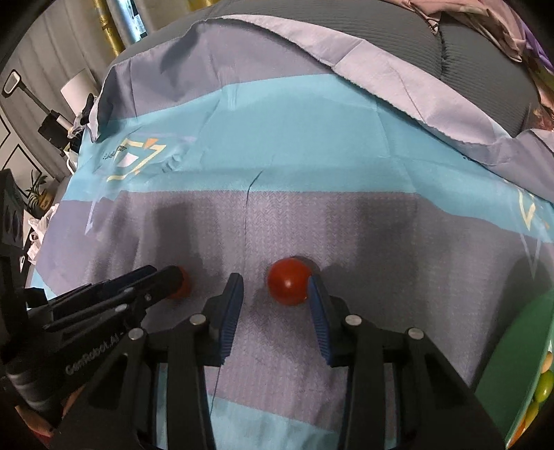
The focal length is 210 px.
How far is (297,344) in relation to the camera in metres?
0.127

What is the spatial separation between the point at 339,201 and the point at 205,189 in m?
0.109

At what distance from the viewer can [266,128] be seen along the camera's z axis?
0.245m

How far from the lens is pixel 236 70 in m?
0.280

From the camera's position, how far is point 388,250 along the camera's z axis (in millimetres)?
125

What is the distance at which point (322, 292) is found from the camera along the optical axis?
0.313 ft

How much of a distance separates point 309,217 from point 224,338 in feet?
0.330

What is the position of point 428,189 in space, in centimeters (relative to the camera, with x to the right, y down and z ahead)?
(12.4, -3.0, 14.1)

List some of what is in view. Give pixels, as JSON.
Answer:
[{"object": "green bowl", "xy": [512, 346]}]

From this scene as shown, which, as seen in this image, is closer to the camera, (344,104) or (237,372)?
(237,372)

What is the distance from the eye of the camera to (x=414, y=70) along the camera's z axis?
18.4 centimetres

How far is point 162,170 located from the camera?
0.219m

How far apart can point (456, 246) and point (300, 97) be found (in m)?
0.272

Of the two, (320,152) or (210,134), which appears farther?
(210,134)

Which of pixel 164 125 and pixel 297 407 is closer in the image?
pixel 297 407

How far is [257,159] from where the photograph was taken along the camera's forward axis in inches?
8.59

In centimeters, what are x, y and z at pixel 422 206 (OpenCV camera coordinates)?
(10.5, -1.4, 12.7)

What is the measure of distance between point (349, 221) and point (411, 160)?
0.097m
